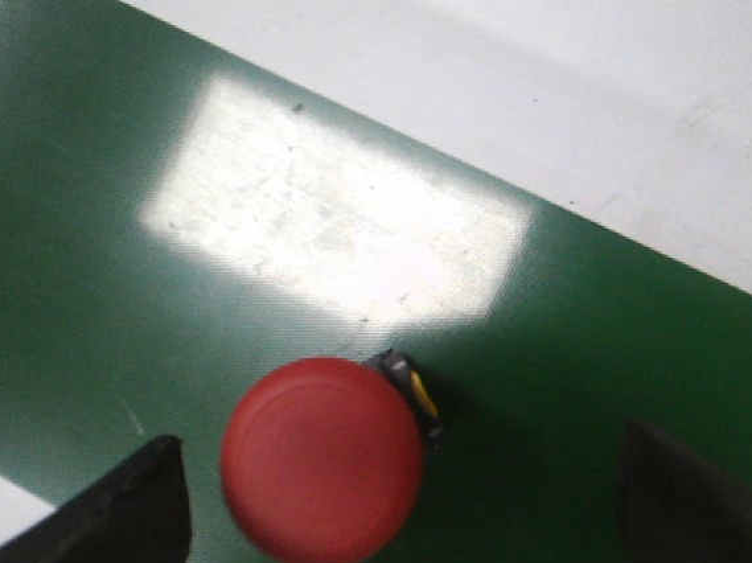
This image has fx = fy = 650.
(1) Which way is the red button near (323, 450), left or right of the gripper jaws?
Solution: left
